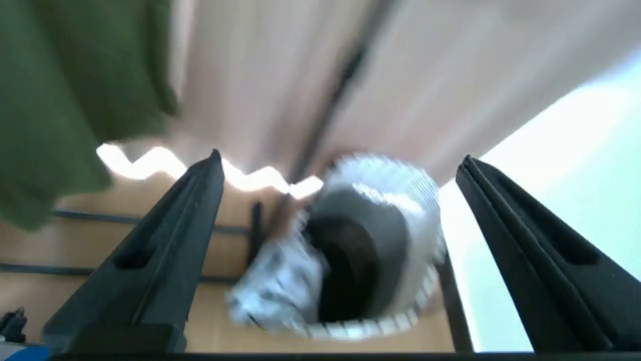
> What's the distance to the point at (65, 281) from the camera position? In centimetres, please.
81.8
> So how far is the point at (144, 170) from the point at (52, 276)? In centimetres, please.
35.8
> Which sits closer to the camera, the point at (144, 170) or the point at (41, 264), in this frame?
point at (41, 264)
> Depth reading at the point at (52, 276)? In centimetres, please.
81.1
